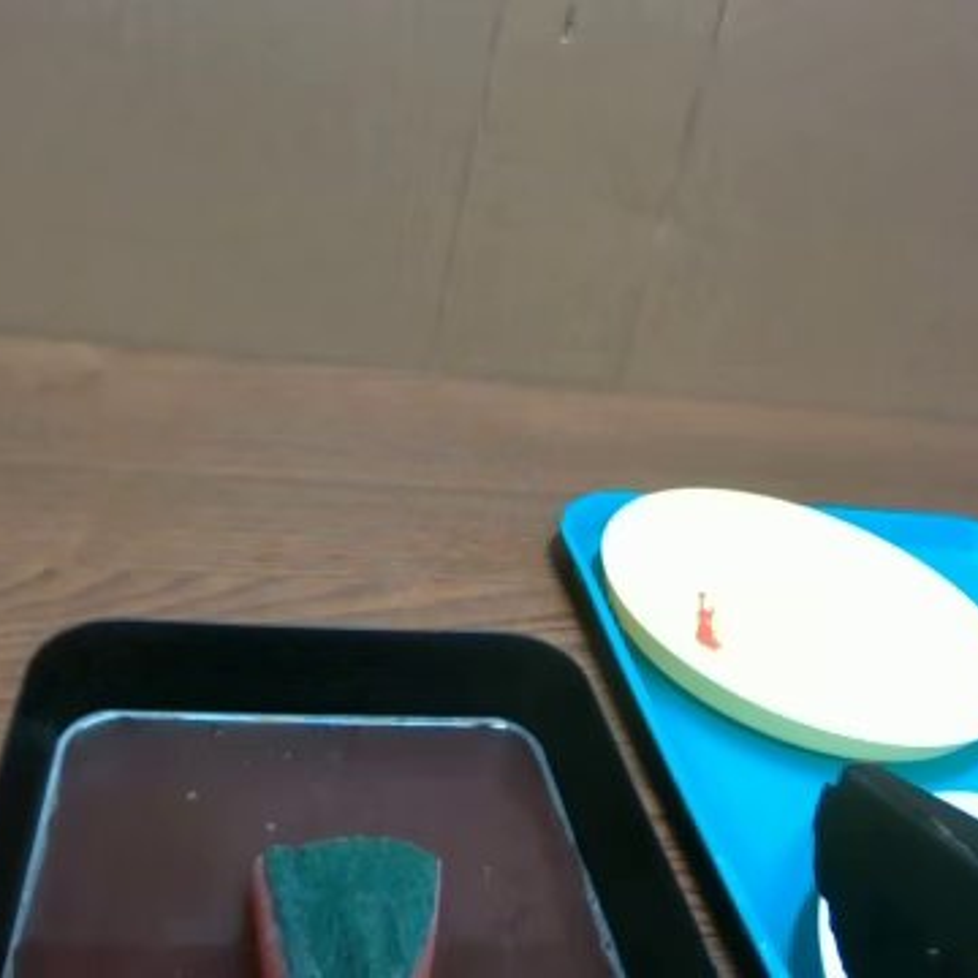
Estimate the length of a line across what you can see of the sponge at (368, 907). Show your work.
Real span ~ 5.0 cm
Edges: (254, 907), (438, 907)
Span in the image = 438 - 254 = 184 px
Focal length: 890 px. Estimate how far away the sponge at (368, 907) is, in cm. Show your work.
Depth = focal length * real span / span in the image = 890 * 5.0 / 184 = 24.2 cm
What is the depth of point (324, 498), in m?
0.464
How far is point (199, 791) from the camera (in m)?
0.289
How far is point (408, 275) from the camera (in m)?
0.588
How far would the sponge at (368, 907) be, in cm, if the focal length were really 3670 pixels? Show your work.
Depth = focal length * real span / span in the image = 3670 * 5.0 / 184 = 99.7 cm
